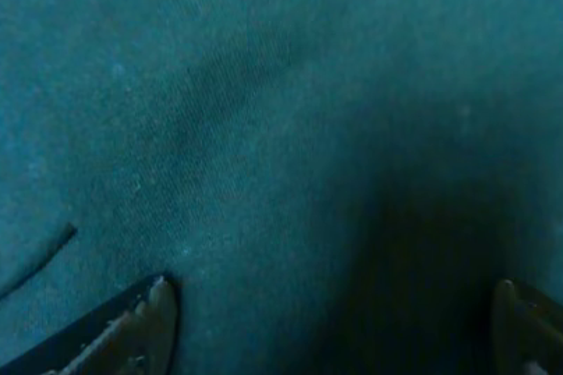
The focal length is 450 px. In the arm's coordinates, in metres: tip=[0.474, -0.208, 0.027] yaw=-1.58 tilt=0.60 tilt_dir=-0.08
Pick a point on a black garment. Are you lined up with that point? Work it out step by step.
Black garment: at (272, 94)
Going straight down, the gripper lands at: (330, 299)
Offset right in the image ~ -0.013 m
Offset up in the image ~ 0.046 m
Image right, in the arm's axes = (cos(yaw), sin(yaw)) = (cos(-1.58), sin(-1.58)) = (-0.009, -1.000)
Image up, in the arm's axes = (-sin(yaw), cos(yaw)) = (1.000, -0.009)
Move = offset right * image right + offset up * image up = -0.013 * (-0.009, -1.000) + 0.046 * (1.000, -0.009) = (0.046, 0.013) m
New position = tip + move = (0.474, -0.208) + (0.046, 0.013) = (0.520, -0.195) m
Distance to move = sqrt(0.046**2 + 0.013**2) = 0.048 m
Lined up (within 0.02 m)? 0.048 >= 0.02, so no
